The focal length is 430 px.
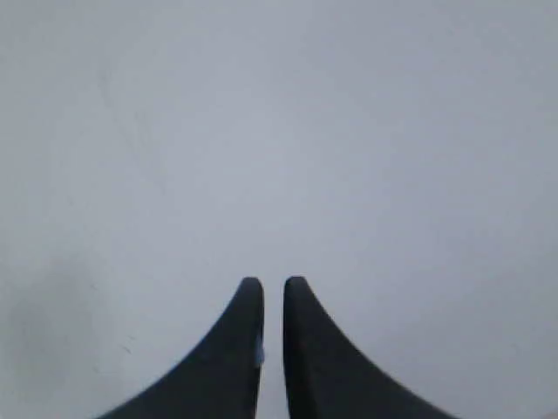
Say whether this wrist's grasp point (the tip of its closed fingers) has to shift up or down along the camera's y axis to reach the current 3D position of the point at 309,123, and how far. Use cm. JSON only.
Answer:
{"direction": "up", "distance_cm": 8.9}

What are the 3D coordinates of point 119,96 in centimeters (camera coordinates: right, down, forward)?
(-13.7, -8.3, 37.5)

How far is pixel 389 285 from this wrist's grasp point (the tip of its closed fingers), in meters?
0.23

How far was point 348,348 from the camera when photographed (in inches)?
3.20

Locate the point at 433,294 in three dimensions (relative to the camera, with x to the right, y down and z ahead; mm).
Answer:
(117, 76, 323)

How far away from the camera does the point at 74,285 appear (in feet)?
1.13

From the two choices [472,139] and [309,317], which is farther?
[472,139]

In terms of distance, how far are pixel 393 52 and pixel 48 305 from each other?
1.144 feet

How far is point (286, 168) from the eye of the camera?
13.77 inches

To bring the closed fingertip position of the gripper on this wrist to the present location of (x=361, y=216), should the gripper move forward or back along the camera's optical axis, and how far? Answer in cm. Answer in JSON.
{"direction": "forward", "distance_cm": 21.7}

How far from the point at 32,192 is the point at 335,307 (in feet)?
0.87

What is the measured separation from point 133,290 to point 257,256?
3.99 inches

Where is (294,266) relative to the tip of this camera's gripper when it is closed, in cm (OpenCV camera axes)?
(1.3, 2.6, 21.4)

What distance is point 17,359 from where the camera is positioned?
1.110 feet

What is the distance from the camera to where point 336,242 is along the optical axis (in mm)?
335

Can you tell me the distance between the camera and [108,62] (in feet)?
1.26

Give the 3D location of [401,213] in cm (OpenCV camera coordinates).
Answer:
(9.7, 1.6, 33.6)

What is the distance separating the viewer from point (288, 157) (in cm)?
35.2

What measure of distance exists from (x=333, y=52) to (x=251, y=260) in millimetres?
188

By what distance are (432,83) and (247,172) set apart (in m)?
0.17

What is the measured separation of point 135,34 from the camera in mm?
387

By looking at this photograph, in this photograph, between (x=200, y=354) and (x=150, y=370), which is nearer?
(x=200, y=354)

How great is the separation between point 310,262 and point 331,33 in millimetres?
196

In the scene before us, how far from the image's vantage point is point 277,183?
0.35 metres

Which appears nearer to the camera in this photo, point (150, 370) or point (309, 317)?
point (309, 317)
